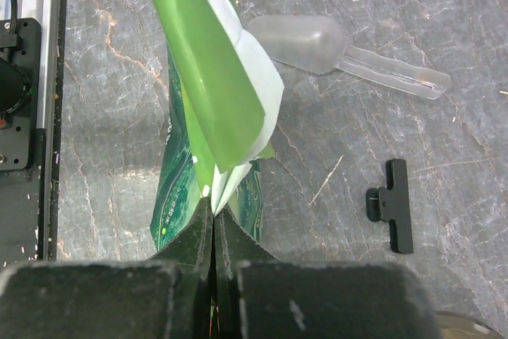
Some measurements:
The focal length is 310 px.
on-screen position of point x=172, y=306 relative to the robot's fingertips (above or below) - Below
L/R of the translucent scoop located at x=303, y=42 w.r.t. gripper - Right
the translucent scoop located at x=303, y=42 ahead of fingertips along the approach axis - 25 cm
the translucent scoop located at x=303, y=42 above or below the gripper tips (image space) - Above
